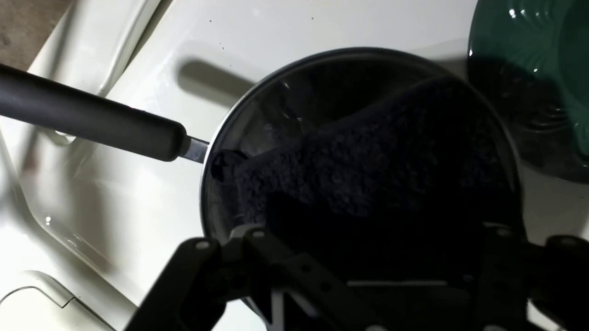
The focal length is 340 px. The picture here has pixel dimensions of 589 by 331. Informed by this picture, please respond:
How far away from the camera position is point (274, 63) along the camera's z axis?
30.7 centimetres

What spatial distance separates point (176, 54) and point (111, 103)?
0.130 metres

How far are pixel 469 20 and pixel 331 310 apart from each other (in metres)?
0.290

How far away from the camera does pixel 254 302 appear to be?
0.118m

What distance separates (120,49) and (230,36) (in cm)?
11.6

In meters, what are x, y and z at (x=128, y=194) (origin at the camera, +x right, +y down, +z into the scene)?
(-0.175, 0.027, 0.349)

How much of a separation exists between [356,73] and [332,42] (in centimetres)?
12.4

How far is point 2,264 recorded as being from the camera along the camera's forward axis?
1.262ft

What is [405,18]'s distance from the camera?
11.23 inches

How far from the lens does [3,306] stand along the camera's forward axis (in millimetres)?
380

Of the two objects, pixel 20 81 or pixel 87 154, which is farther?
pixel 87 154

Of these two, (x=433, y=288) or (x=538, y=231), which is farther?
(x=538, y=231)

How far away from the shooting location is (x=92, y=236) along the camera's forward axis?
0.366 meters

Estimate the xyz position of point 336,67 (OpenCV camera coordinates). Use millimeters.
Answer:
(22, -57, 190)

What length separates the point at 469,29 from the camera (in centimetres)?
28.3

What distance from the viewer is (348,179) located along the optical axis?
0.481ft
